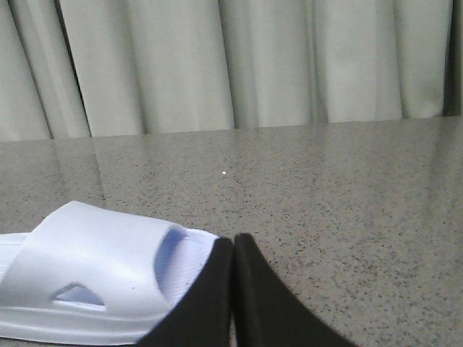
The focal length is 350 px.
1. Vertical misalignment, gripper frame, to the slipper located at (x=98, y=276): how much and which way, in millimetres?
60 millimetres down.
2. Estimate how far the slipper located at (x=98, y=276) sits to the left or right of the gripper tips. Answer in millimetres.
77 millimetres left.
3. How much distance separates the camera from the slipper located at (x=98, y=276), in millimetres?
Approximately 205 millimetres.
